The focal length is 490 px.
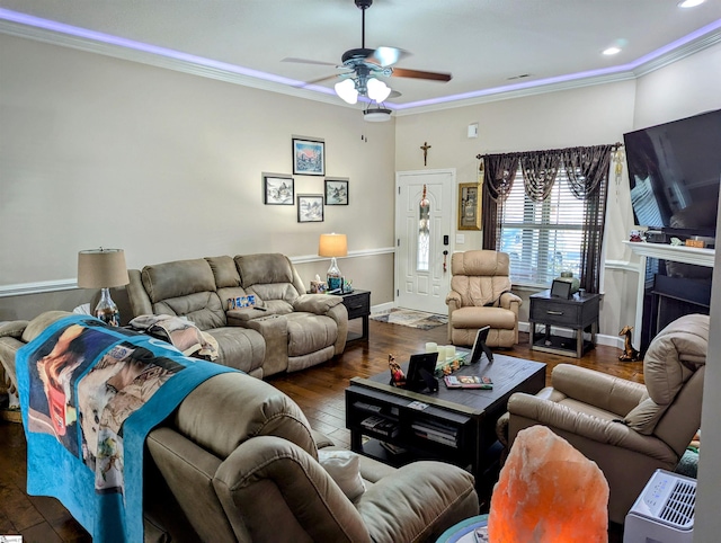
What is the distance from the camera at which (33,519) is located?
2373 millimetres

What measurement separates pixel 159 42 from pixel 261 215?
1.98 metres

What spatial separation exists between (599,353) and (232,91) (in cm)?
479

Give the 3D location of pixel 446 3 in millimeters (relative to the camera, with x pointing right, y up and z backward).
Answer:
(597, 1852, -3371)

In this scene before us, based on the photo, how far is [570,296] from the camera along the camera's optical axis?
5172 millimetres

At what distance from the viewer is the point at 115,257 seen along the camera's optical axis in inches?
141

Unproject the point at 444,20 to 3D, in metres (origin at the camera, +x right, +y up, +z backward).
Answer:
(0.64, 1.90, -3.69)

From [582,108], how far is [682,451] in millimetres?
4338

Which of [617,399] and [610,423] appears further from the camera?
[617,399]

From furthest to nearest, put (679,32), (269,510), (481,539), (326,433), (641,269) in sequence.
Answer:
(641,269), (679,32), (326,433), (481,539), (269,510)

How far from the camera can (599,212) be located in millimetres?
5316

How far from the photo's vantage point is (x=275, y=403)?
1.30 metres

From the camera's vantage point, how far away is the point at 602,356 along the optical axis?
506 cm

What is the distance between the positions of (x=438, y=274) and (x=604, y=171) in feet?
8.23

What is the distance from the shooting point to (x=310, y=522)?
49.2 inches

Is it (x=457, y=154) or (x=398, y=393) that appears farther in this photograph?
(x=457, y=154)

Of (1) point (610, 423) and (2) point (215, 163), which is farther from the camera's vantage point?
(2) point (215, 163)

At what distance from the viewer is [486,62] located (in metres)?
4.79

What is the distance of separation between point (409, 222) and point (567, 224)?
88.7 inches

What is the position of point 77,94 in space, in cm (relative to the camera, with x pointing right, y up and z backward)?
(-238, 149, -409)

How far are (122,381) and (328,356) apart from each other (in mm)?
3363

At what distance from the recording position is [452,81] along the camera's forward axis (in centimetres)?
552

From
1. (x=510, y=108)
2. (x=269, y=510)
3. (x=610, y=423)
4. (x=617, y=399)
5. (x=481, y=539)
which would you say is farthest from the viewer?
(x=510, y=108)
